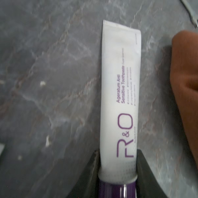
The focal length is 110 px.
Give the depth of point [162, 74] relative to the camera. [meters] 0.130 meters.
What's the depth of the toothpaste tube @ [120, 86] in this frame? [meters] 0.103 meters.
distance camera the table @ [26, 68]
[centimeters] 10.7 centimeters.
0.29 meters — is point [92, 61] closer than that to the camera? Yes.
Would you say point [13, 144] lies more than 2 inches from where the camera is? Yes.
